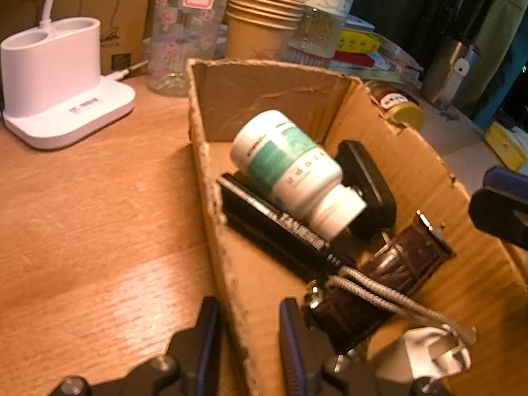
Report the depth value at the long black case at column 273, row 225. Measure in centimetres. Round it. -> Close to 15 cm.
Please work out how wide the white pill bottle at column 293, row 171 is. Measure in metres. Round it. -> Maybe 0.04 m.
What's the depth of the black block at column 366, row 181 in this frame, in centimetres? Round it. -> 17 cm.
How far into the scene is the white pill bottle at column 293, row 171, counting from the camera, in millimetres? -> 148 mm, roughly.
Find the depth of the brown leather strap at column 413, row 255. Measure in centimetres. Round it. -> That's 10 cm.
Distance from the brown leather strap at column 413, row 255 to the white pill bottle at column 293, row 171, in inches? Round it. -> Around 3 in, point to point.
